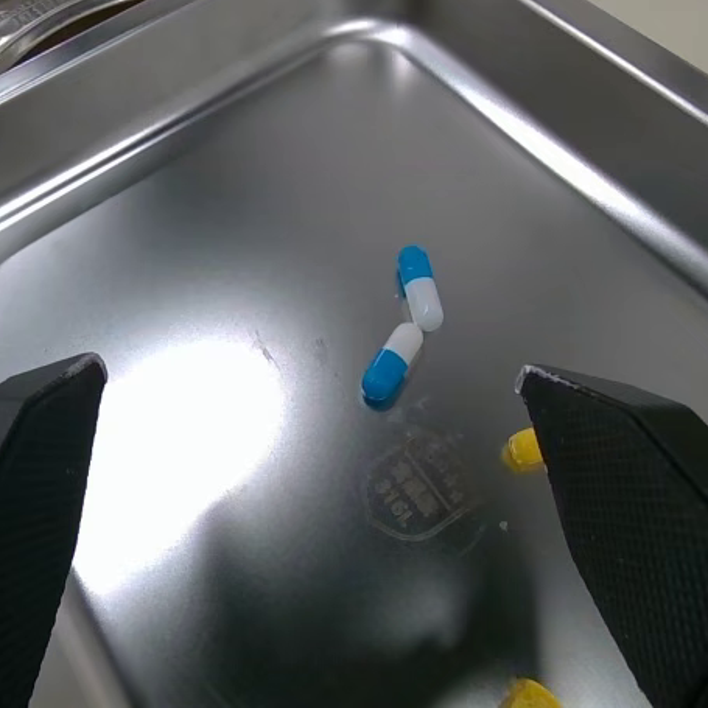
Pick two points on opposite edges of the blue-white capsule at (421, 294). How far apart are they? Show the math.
True size ≈ 2.3 cm
Endpoints: (408, 246), (431, 330)
Apparent size = √((431 − 408)² + (330 − 246)²) = 87 px
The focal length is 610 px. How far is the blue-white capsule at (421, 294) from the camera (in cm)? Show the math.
Depth = focal length × true size ÷ apparent size = 610 × 2.3 ÷ 87 = 16.1 cm
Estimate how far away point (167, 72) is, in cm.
18.4
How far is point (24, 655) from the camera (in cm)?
6.8
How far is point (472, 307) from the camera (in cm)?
15.6
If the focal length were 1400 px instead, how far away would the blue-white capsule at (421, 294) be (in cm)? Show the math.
Depth = focal length × true size ÷ apparent size = 1400 × 2.3 ÷ 87 = 37.0 cm
